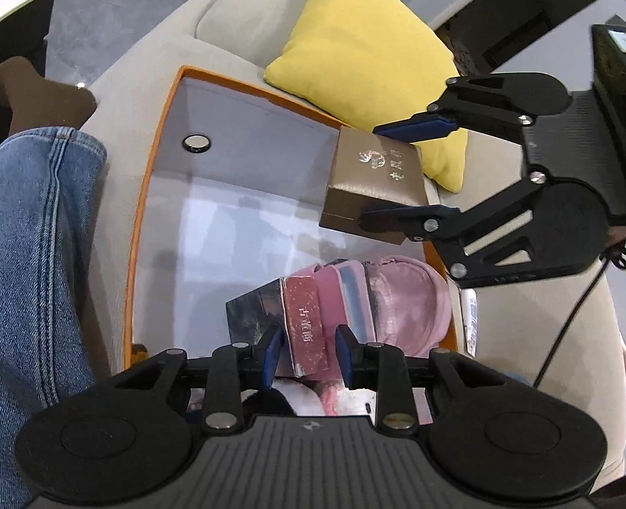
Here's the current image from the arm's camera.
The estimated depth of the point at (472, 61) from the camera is 243.9 cm.
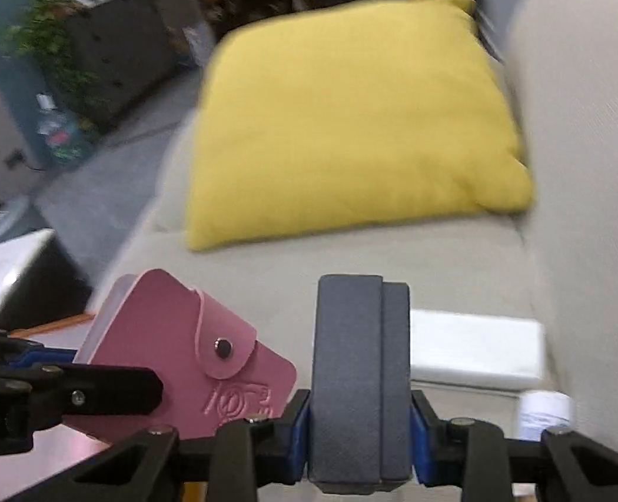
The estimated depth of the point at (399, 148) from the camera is 45.8 cm.
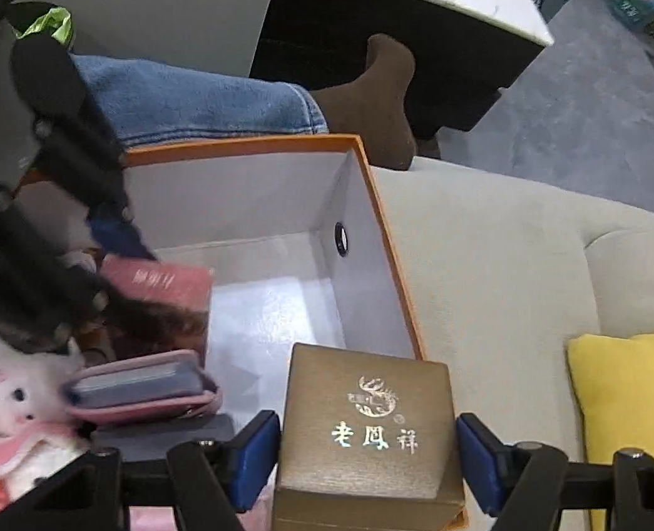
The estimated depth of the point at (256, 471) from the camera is 10.1 cm.
